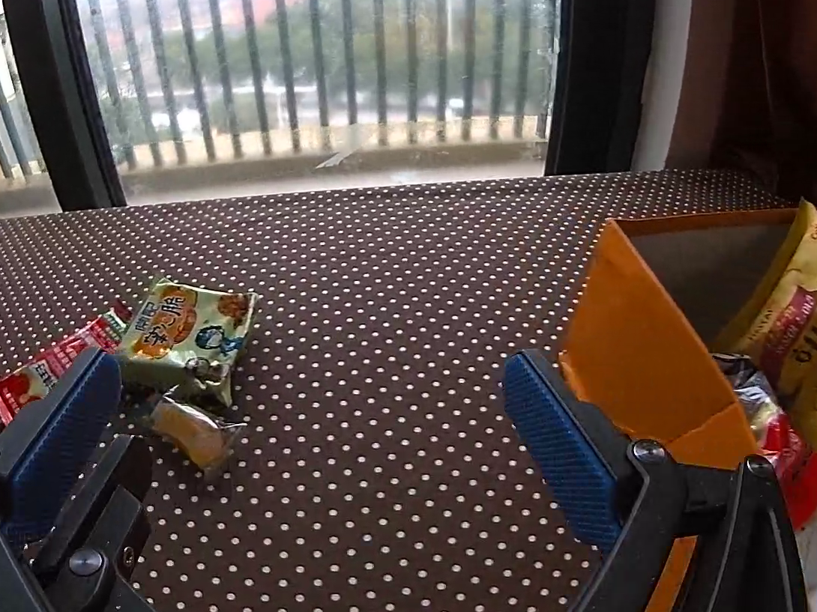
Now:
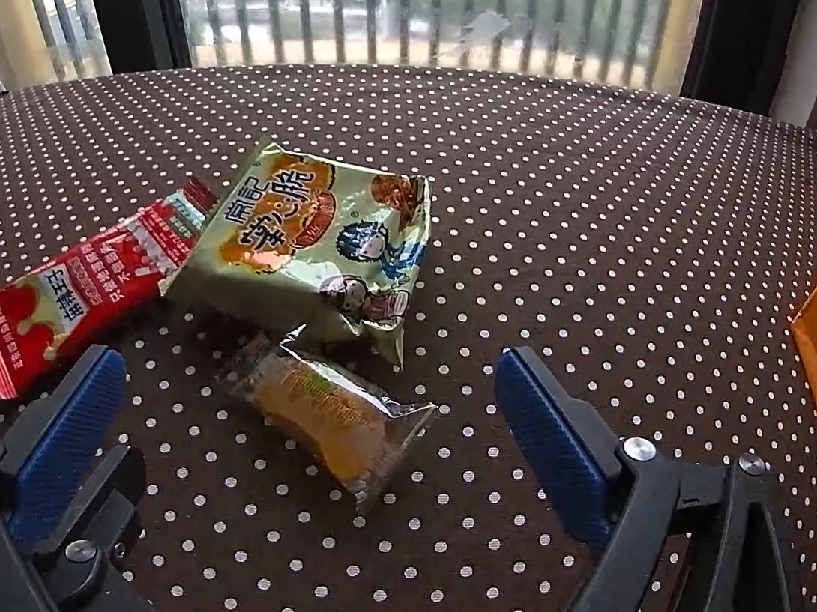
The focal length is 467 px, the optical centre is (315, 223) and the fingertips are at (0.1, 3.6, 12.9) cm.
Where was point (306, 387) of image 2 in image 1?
[177, 416]
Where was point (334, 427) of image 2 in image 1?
[189, 435]
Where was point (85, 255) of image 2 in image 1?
[57, 353]
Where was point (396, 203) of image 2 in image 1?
[232, 313]
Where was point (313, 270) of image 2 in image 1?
[182, 355]
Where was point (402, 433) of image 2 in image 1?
[231, 441]
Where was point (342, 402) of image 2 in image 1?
[195, 423]
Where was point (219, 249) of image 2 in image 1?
[131, 347]
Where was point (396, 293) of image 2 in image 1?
[224, 364]
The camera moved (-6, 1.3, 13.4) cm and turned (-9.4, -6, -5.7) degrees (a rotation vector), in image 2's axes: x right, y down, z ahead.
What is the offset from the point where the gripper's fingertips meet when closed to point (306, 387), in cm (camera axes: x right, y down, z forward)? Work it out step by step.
Same point in image 1: (177, 416)
Lens distortion: too large to triangulate
Depth ≈ 14.0 cm
Right of the camera ≈ -0.3 cm
Down from the camera ≈ 5.1 cm
Offset = (right, down, depth) - fingertips = (-0.3, 5.1, 14.0) - (0.1, 3.6, 12.9) = (-0.4, 1.5, 1.1) cm
Between the fingers? maybe
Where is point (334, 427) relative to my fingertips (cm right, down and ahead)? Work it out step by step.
Same point in image 1: (189, 435)
Lens distortion: too large to triangulate
Depth ≈ 13.0 cm
Right of the camera ≈ 0.6 cm
Down from the camera ≈ 6.1 cm
Offset = (right, down, depth) - fingertips = (0.6, 6.1, 13.0) - (0.1, 3.6, 12.9) = (0.5, 2.5, 0.1) cm
Between the fingers? no
